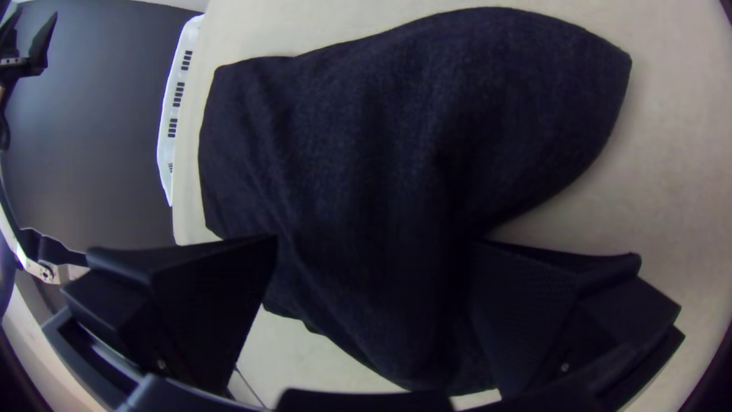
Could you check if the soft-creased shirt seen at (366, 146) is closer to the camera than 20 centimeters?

yes

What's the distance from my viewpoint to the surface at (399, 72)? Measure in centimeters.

10.4

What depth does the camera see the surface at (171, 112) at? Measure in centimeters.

79.4

